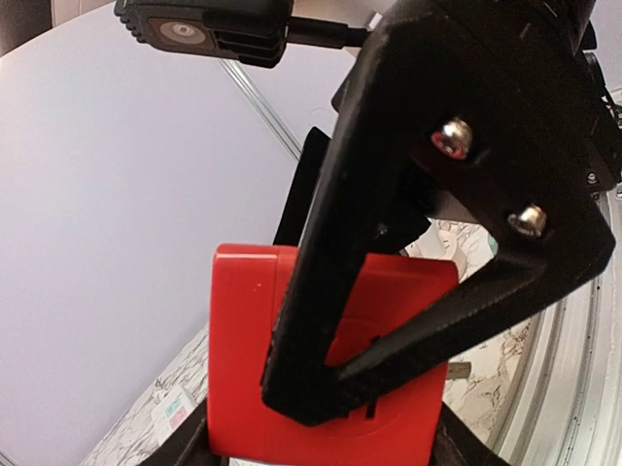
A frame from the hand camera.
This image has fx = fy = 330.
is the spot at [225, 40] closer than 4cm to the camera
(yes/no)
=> no
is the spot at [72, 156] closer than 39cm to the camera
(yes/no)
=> no
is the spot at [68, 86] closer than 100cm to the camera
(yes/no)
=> yes
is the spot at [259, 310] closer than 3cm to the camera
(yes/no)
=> no
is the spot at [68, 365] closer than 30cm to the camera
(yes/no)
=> no
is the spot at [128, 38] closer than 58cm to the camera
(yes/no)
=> no
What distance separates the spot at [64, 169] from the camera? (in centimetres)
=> 62.5
